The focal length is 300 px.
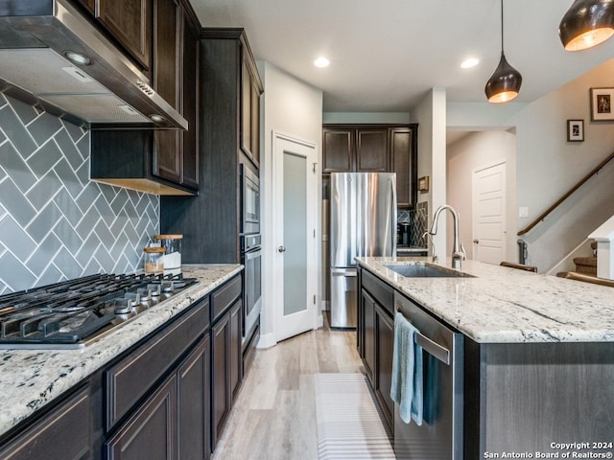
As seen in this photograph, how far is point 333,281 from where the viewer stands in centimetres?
353

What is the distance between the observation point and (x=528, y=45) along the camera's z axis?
2.76 meters

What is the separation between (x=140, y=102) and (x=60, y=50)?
30cm

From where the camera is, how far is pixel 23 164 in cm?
110

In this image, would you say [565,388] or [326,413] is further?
[326,413]

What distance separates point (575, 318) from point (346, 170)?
3.37 meters

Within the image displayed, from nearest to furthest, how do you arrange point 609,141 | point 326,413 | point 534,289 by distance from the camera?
point 534,289 < point 326,413 < point 609,141

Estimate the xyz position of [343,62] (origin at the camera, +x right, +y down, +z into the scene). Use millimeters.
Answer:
(371, -1680, 3037)

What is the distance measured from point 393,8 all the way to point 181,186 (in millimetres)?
2029

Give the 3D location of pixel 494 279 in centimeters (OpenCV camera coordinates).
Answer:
(92, 24, 148)

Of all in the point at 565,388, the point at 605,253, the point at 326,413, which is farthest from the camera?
the point at 605,253

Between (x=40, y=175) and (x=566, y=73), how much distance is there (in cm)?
463

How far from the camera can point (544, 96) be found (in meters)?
4.12

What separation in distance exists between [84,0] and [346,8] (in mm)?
1883

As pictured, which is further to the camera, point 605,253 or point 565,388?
point 605,253

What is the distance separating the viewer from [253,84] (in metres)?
2.64

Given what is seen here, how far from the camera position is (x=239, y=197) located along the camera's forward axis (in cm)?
213

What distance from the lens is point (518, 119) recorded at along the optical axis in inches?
163

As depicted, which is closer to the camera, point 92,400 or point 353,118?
point 92,400

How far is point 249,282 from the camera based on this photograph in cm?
235

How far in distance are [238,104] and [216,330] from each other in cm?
152

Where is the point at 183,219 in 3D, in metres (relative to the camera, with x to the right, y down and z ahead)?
(-0.86, -0.07, 2.10)

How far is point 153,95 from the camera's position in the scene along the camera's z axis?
1.09 m
